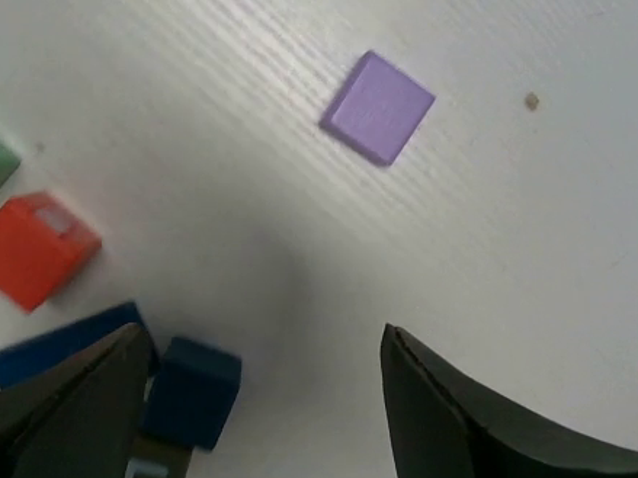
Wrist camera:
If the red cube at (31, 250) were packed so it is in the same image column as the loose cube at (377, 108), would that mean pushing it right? yes
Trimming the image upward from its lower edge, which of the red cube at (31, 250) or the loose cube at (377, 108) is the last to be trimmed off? the loose cube
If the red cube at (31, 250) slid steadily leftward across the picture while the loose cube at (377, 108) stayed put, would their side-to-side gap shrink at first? no
